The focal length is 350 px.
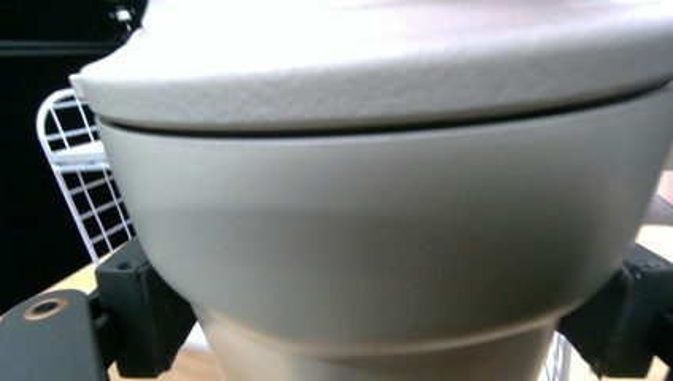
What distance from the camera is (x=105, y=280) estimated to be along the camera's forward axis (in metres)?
0.069

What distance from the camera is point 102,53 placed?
1.155 m

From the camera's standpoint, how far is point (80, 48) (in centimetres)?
108.4

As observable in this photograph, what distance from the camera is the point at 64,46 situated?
3.415 feet

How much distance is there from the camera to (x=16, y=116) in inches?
36.13

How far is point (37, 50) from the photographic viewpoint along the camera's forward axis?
0.974 metres

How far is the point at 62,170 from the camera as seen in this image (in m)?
0.309

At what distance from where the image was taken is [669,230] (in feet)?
1.300
